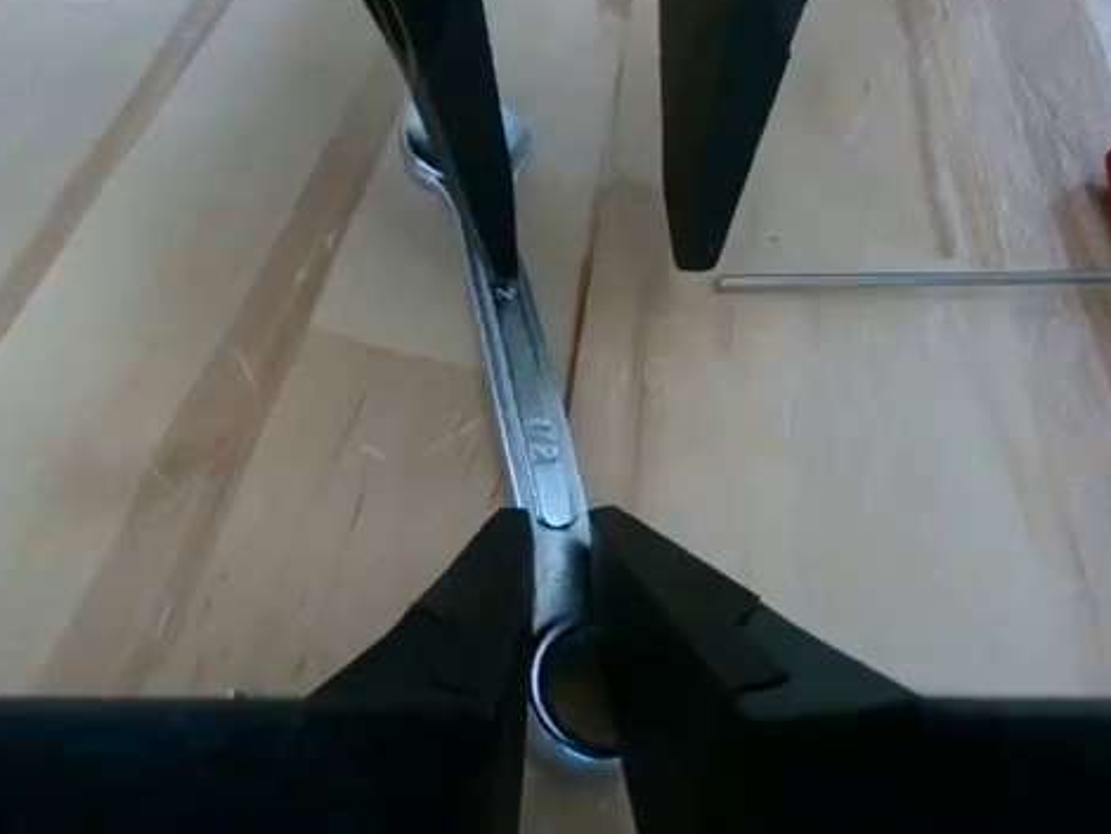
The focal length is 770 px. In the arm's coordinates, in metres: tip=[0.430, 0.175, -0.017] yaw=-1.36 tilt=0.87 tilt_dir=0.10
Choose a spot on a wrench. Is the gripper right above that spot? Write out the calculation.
Wrench: at (525, 409)
Spot straight below the gripper: (565, 543)
Offset right in the image ≈ -0.008 m
Offset up in the image ≈ 0.013 m
Image right, in the arm's axes = (cos(yaw), sin(yaw)) = (cos(-1.36), sin(-1.36)) = (0.209, -0.978)
Image up, in the arm's axes = (-sin(yaw), cos(yaw)) = (0.978, 0.209)
Move = offset right × image right + offset up × image up = -0.008 × (0.209, -0.978) + 0.013 × (0.978, 0.209) = (0.011, 0.011) m
Goal = tip + move = (0.430, 0.175) + (0.011, 0.011) = (0.441, 0.186) m
Distance to move = √(0.011² + 0.011²) = 0.016 m
Lined up (within 0.02 m)? 0.016 < 0.02, so yes
